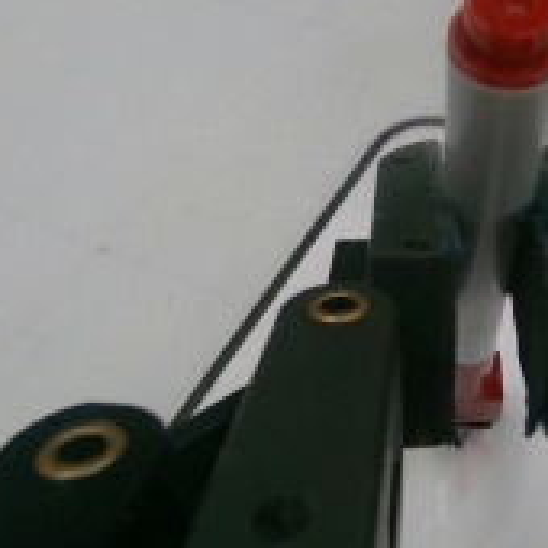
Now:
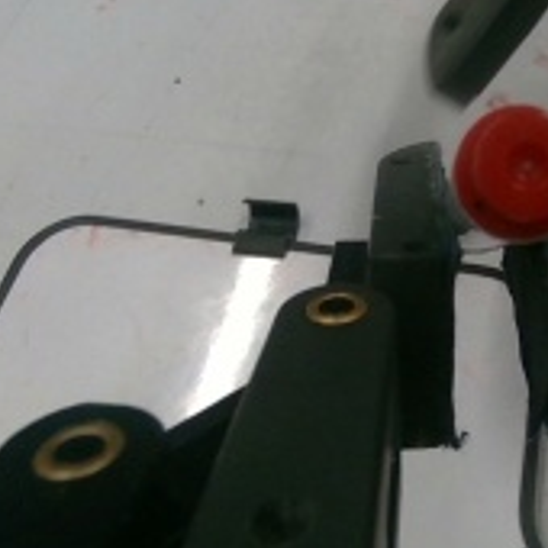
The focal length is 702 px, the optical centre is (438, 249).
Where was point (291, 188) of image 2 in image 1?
out of view
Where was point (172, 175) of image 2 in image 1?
hidden
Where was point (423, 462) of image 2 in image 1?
out of view
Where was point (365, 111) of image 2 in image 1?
out of view
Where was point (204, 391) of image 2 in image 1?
out of view
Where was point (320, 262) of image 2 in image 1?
out of view
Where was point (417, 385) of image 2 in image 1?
on the gripper
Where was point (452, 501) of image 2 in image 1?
out of view
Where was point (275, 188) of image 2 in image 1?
out of view
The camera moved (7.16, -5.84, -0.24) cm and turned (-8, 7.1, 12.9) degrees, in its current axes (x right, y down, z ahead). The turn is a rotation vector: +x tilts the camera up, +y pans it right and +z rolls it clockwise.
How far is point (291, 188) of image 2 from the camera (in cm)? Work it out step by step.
Same point in image 1: out of view, so can't triangulate
Depth ~ 22.7 cm
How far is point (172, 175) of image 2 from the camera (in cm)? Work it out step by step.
Same point in image 1: hidden, so can't triangulate
Depth ~ 23.1 cm
